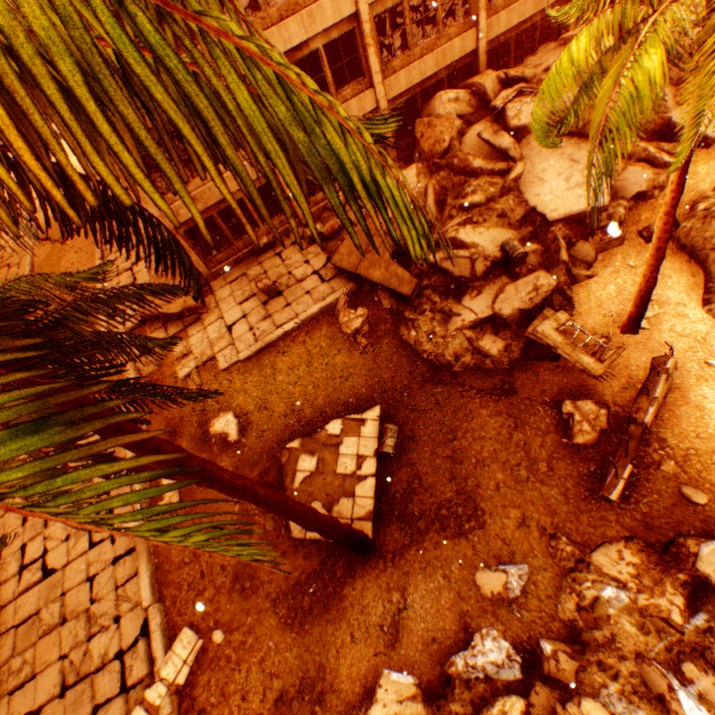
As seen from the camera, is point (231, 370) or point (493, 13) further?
point (493, 13)

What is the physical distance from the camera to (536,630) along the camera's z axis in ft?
23.4

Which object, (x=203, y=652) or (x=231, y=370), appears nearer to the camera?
(x=203, y=652)

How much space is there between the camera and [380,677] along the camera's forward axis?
7410mm

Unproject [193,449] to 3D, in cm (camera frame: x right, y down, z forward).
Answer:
(-578, 325, 1262)

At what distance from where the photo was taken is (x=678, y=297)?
395 inches

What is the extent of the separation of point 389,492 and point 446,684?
399 centimetres

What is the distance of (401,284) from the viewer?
1197 cm

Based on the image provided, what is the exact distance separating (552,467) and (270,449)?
7975 mm

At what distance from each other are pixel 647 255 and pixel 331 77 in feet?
40.1

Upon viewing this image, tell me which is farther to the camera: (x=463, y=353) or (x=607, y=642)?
(x=463, y=353)

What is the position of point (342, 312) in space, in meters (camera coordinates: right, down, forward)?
(-0.53, -1.58, 12.52)

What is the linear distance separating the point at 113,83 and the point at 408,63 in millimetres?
16907

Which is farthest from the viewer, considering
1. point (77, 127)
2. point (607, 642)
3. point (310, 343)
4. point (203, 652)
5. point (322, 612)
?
point (310, 343)

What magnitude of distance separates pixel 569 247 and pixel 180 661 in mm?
16617

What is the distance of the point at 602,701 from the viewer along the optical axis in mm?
5891

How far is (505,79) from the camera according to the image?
48.8ft

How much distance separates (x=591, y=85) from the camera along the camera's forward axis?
7391 millimetres

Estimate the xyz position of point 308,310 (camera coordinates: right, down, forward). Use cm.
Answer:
(-180, -176, 1323)

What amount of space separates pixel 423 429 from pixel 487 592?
4151 millimetres

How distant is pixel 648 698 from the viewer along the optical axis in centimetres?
579

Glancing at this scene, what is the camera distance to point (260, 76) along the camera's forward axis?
1.58m

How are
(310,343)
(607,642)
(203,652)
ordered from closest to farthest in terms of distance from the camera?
1. (607,642)
2. (203,652)
3. (310,343)
